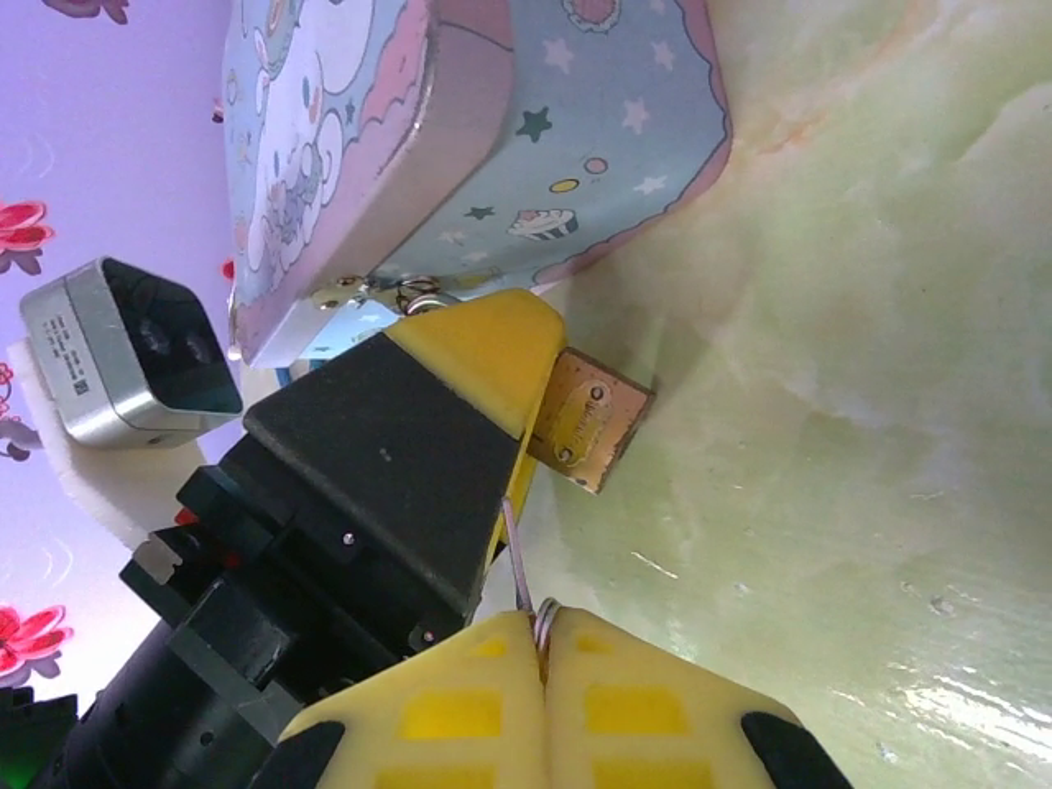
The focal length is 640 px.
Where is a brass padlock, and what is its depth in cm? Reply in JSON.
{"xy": [592, 421], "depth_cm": 16.4}
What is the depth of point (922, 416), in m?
0.110
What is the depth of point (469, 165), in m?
0.119
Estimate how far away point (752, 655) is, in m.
0.141
